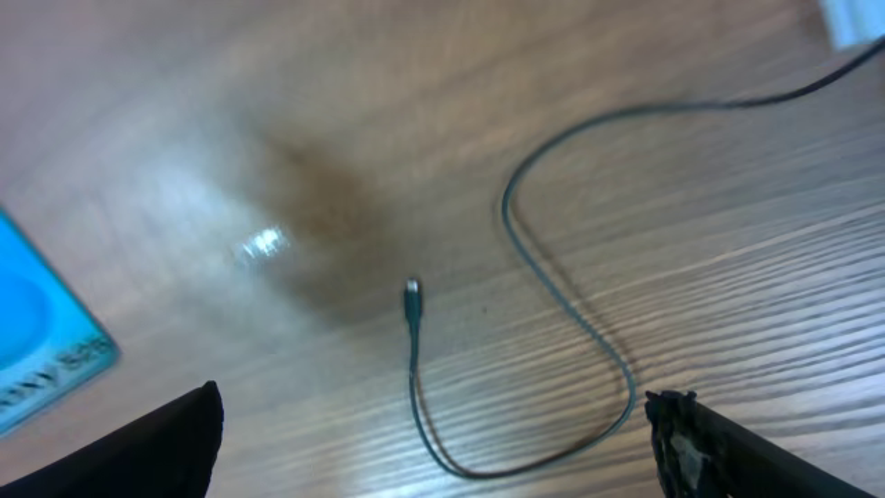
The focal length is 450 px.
How much does the wrist need to advance for the fingertips to be even with the phone?
9.6 cm
Sideways distance, fingertips to the phone?
left: 17.8 cm
